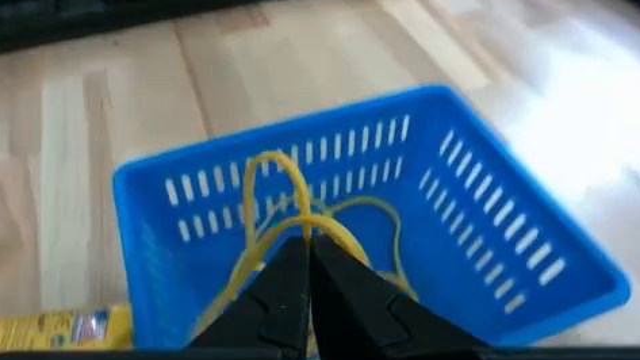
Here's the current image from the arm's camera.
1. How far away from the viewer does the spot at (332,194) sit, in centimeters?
22.3 cm
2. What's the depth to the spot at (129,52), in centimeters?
30.8 cm
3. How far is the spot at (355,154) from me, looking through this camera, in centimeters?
21.2 cm
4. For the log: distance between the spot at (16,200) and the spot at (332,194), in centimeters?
16.9 cm
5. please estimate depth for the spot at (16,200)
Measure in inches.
8.7 in
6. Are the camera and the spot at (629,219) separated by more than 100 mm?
yes
